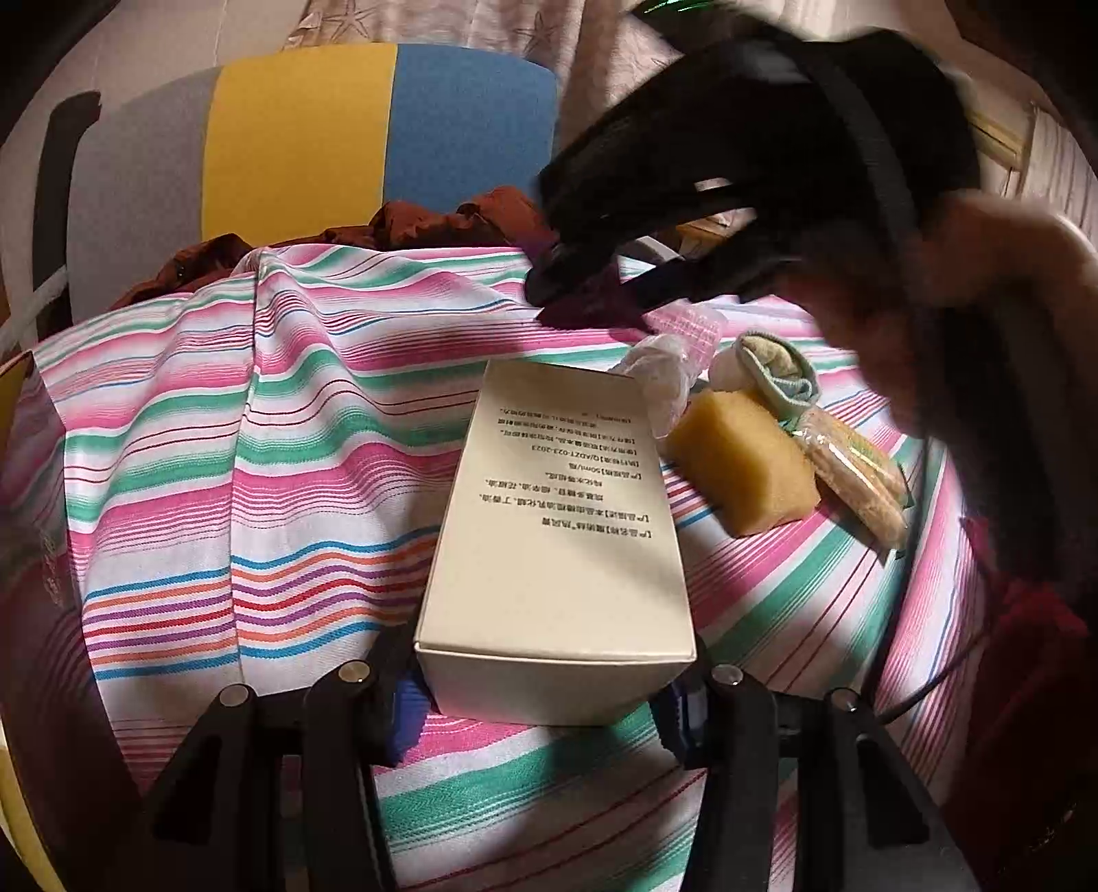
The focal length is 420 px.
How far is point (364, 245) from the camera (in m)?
0.546
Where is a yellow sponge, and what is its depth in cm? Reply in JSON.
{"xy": [744, 466], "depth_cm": 16.8}
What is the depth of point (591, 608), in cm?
7.4
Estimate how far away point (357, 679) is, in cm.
7.1
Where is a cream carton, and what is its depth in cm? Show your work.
Location: (559, 521)
Opposite edges: (441, 530), (683, 568)
Size in pixels = √((683 − 441)² + (568 − 530)²) = 245 px
Real size ≈ 5.1 cm
Distance = focal length × real size ÷ size in pixels = 420 × 5.1 ÷ 245 = 8.7 cm
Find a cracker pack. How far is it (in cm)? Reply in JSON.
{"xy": [855, 474], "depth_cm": 18.5}
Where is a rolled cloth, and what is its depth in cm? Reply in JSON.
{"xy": [775, 370], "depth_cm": 19.8}
